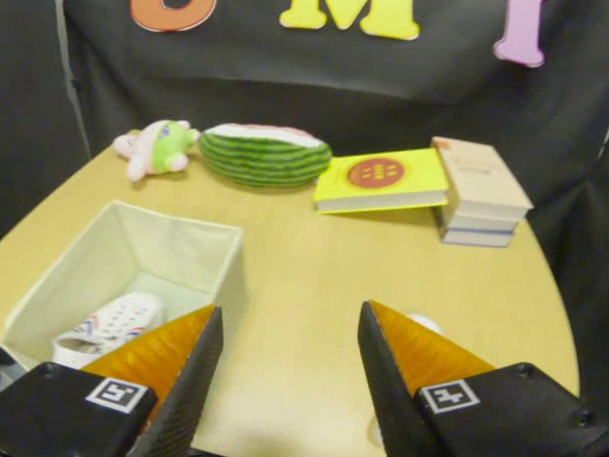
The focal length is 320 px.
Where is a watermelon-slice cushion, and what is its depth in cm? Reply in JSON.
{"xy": [263, 156], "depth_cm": 63.6}
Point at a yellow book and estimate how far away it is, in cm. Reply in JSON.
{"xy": [381, 181], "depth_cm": 63.3}
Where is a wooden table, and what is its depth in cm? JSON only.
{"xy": [343, 288], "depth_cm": 48.6}
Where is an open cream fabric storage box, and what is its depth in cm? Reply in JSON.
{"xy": [204, 232], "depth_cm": 36.1}
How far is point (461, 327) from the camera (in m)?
0.407
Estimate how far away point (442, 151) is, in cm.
68.1
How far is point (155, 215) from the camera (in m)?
0.364
